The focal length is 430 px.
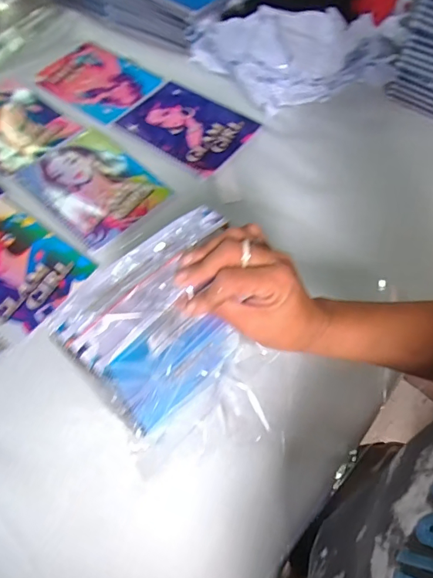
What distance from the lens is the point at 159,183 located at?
61.8cm

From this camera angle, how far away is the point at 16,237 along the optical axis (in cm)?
56.8

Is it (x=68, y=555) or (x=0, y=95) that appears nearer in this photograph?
(x=68, y=555)

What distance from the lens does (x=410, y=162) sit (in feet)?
2.15

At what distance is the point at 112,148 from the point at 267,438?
0.47m

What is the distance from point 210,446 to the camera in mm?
446

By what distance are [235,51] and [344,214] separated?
0.32m

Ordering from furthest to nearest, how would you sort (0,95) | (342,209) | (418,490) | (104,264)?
(0,95) > (342,209) > (104,264) > (418,490)

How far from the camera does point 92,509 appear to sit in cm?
42.0

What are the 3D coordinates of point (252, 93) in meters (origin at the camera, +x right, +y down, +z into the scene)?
(0.060, -0.326, 0.700)

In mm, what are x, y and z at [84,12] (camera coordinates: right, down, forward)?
(-271, -567, 839)

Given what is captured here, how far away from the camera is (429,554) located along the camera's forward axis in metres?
0.21

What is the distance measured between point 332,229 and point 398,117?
24.0cm

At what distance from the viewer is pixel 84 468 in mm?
438

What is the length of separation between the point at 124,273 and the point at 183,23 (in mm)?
599

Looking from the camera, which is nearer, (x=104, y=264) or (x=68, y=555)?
(x=68, y=555)

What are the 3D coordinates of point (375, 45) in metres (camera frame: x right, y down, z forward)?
(0.257, -0.395, 0.688)

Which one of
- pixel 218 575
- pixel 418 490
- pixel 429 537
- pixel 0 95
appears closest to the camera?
pixel 429 537

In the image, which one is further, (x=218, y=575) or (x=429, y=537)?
(x=218, y=575)

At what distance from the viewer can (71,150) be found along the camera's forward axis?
25.38 inches

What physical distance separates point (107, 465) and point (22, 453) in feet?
0.29

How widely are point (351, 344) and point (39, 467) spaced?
33.2 centimetres

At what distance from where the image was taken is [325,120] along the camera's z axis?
2.245 ft
